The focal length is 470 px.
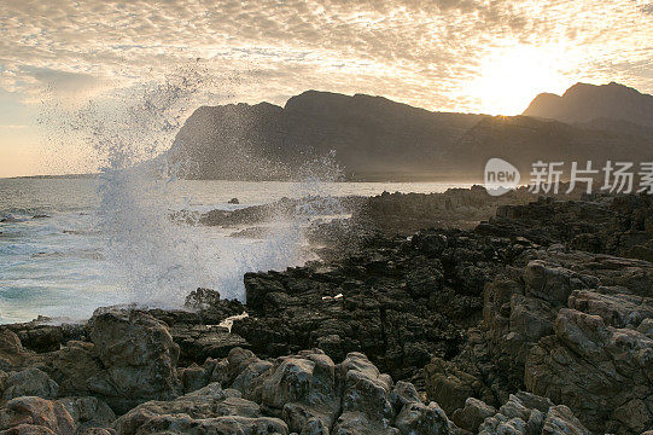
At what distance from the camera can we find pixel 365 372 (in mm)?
6457

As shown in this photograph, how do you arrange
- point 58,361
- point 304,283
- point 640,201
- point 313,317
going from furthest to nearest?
point 640,201, point 304,283, point 313,317, point 58,361

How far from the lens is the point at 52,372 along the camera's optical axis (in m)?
6.32

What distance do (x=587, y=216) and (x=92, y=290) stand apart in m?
21.2

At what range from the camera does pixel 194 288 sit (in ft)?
52.0

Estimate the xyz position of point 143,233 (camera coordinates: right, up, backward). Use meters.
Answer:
(-7.04, -0.64, -17.53)

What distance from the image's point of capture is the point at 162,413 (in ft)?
17.0

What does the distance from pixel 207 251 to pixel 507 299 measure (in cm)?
1484

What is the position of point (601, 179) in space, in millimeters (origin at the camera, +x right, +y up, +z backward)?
(33661, 4952, -63258)

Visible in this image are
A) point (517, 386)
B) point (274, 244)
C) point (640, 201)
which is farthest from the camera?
point (274, 244)

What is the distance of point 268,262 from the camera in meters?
20.0

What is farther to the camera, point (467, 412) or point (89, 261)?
point (89, 261)

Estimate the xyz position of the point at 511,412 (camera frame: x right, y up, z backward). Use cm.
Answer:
(218, -232, -626)

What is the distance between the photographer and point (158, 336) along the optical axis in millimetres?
6500

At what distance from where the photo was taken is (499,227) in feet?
71.6

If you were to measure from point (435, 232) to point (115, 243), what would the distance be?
1361 cm

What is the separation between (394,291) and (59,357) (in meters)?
9.64

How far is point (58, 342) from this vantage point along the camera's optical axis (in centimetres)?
982

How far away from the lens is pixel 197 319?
39.9 feet

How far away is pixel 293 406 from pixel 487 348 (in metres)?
5.61

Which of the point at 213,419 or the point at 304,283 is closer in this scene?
the point at 213,419

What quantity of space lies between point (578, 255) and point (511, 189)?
45.7 m

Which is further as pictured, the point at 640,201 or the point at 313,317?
the point at 640,201
